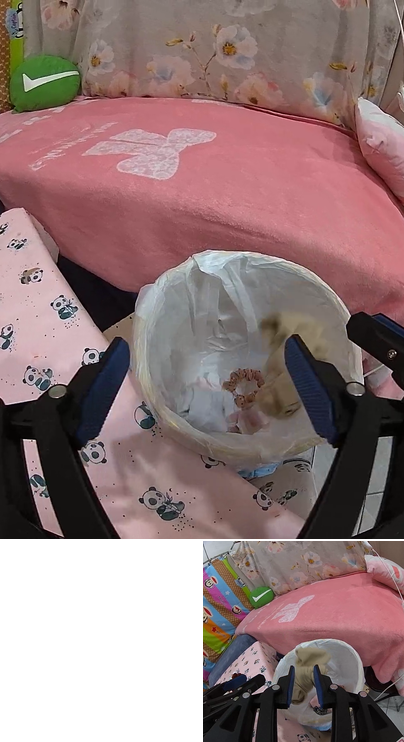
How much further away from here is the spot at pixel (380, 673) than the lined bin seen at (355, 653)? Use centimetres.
approximately 5.1 centimetres

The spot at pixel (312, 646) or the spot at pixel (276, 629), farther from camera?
the spot at pixel (276, 629)

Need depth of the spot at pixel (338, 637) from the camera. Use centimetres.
approximately 30.3 centimetres

